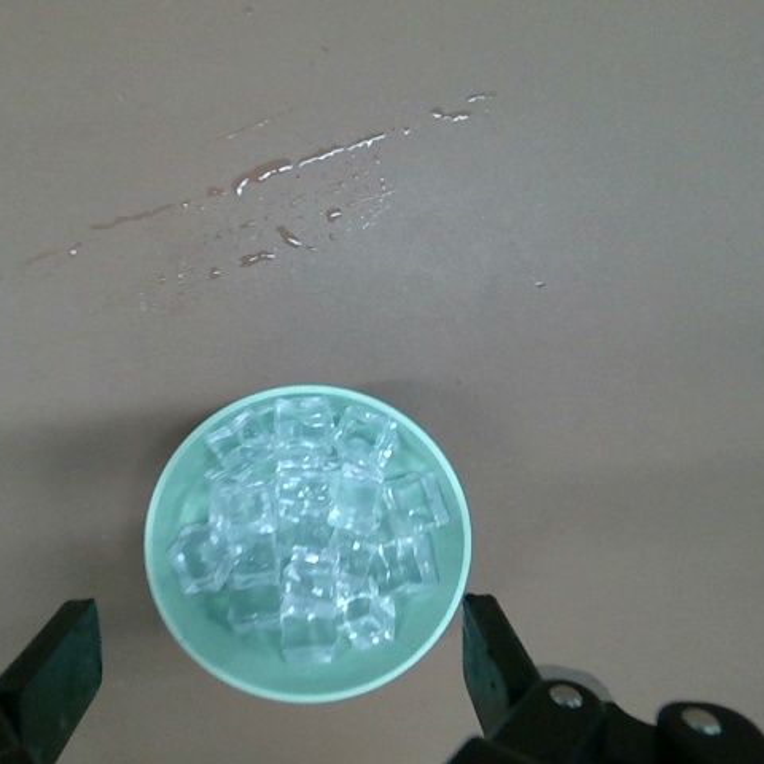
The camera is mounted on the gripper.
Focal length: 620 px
| gripper centering move for the green bowl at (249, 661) | left by 20 mm / down by 75 mm |
| tool tip to the green bowl along axis | 100 mm |
| the ice at (199, 557) horizontal side vs hand | left |
| forward distance from the gripper tips along the gripper's axis to the ice at (199, 557) | 105 mm |
